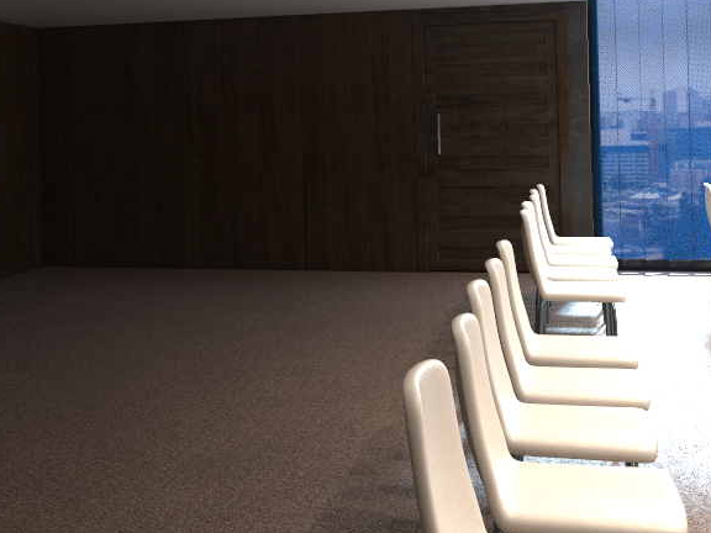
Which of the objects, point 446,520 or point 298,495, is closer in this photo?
point 446,520

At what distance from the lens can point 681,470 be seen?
4565 mm

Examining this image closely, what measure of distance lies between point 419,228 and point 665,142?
2348mm

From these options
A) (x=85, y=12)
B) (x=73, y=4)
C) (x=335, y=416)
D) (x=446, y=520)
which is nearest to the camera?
(x=446, y=520)

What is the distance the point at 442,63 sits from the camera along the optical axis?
9.98m

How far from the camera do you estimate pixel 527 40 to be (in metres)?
9.82

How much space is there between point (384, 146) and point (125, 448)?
5770mm

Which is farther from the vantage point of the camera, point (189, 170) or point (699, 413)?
point (189, 170)

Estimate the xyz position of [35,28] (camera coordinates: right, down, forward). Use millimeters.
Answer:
(-3271, -2404, 10659)

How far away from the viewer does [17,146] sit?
34.2ft

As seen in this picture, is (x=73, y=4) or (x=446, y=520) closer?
(x=446, y=520)

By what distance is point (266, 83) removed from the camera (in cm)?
1032

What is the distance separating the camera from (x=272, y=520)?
4.03 meters

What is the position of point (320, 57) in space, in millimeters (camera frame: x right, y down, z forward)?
(-331, -1990, 10177)

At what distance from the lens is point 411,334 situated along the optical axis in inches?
289

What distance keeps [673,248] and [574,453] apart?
7086mm

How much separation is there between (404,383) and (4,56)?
29.2ft

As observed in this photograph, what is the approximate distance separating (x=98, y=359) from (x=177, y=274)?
12.2 feet

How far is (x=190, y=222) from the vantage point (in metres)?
10.7

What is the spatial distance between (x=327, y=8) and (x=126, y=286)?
309 cm

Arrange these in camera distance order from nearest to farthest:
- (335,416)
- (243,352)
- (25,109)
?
1. (335,416)
2. (243,352)
3. (25,109)

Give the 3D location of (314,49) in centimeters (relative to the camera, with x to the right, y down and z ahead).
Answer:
(-39, -206, 1018)

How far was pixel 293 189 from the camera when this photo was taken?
410 inches
